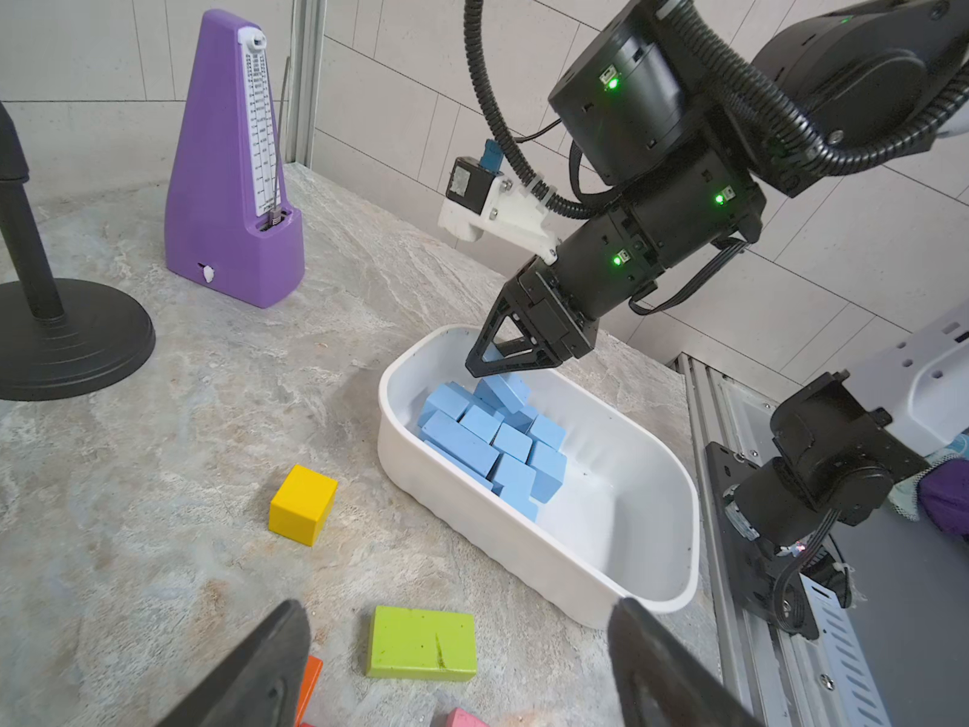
Query: In this picture, the green brick is left of the gripper or right?
Result: Left
Query: In the camera's picture, would you move the gripper up or down to point at the green brick?
Result: Down
Query: how far forward along the approach axis is the green brick relative to the finger tips
Result: Roughly 7.5 centimetres
